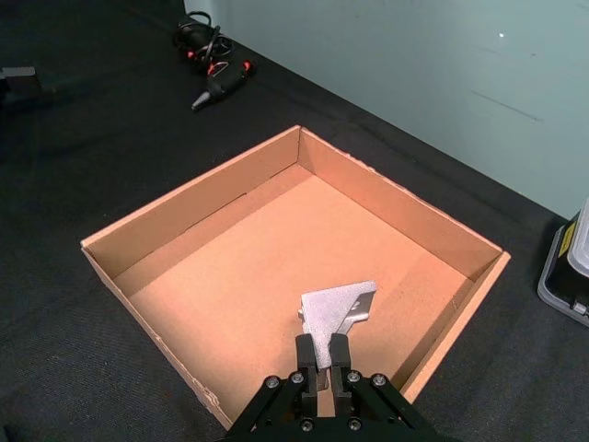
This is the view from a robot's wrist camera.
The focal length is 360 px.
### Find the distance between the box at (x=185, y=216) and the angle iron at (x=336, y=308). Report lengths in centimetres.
around 16.2 centimetres

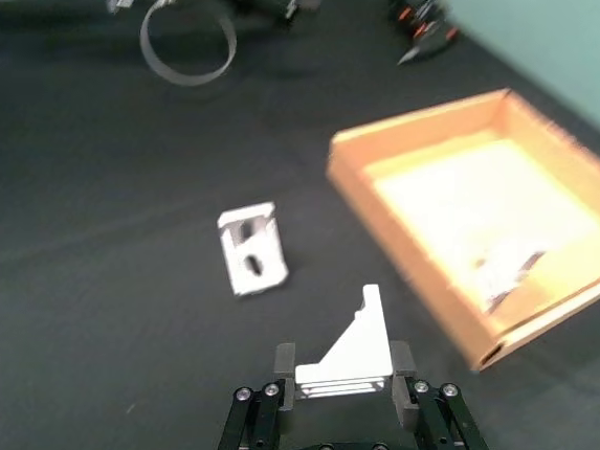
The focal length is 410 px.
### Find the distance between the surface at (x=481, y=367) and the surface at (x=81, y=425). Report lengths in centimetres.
around 23.7 centimetres

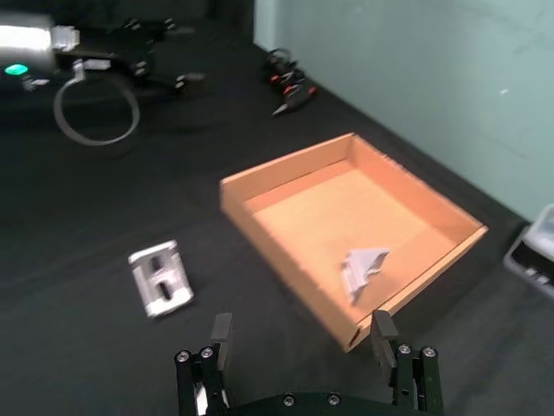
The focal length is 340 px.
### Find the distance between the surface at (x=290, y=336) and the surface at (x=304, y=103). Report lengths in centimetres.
around 41.2 centimetres

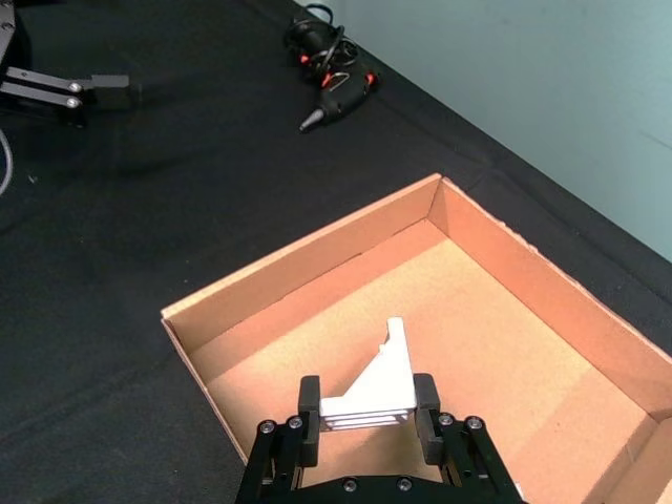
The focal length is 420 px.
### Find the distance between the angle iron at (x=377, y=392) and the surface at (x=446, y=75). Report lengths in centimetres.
around 72.2 centimetres

